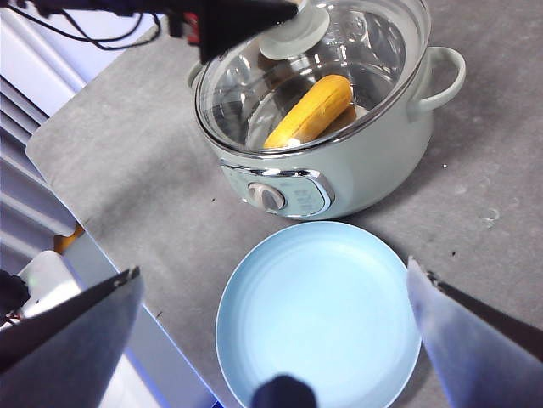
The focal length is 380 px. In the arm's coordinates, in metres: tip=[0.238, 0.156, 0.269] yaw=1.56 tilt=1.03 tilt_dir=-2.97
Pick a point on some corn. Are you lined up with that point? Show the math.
Corn: at (309, 112)
Where the gripper would land, going straight down: (360, 401)
Gap right in the image: about -0.013 m
Gap up in the image: about 0.271 m
Image right, in the arm's axes = (cos(yaw), sin(yaw)) = (cos(1.56), sin(1.56)) = (0.011, 1.000)
Image up, in the arm's axes = (-sin(yaw), cos(yaw)) = (-1.000, 0.011)
Move = gap right * image right + gap up * image up = -0.013 * (0.011, 1.000) + 0.271 * (-1.000, 0.011) = (-0.271, -0.010) m
Target = tip + move = (0.238, 0.156) + (-0.271, -0.010) = (-0.033, 0.146) m
Length of the move = sqrt((-0.271)^2 + (-0.010)^2) = 0.271 m
Lined up (within 0.02 m)? 0.271 >= 0.02, so no
